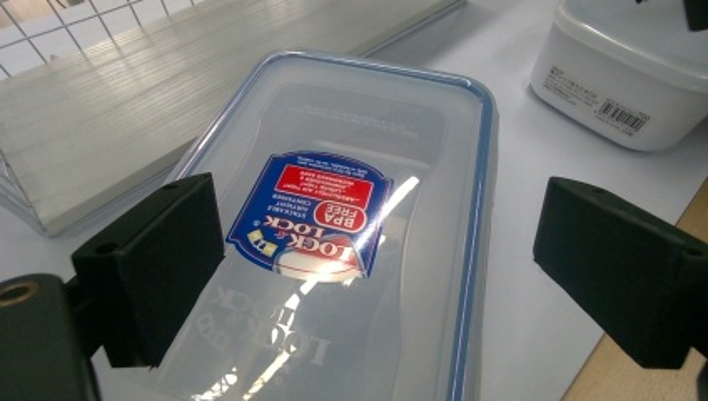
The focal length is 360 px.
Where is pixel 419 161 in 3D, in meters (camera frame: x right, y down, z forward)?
(0.042, -0.025, 0.233)

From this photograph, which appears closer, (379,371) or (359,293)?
(379,371)

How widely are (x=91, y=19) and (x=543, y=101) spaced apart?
0.403 meters

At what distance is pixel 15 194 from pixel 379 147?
216 mm

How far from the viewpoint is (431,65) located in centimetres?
30.0

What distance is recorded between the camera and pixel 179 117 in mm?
241

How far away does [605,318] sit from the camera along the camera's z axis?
0.260 feet

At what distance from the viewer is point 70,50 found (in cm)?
29.5

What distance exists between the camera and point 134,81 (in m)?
0.264

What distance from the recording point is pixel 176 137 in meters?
0.230

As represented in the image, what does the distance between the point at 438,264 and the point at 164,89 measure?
0.224 meters

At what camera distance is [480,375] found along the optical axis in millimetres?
166

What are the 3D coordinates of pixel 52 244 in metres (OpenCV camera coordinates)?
(-0.170, 0.025, 0.202)

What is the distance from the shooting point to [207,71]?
0.889 ft

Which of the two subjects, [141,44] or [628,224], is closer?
[628,224]

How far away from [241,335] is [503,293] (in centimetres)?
13.4

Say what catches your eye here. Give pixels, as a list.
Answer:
- long box [351, 233]
- shiny paper label [313, 214]

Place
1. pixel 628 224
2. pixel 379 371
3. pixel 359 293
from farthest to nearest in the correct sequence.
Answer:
pixel 359 293 > pixel 379 371 > pixel 628 224
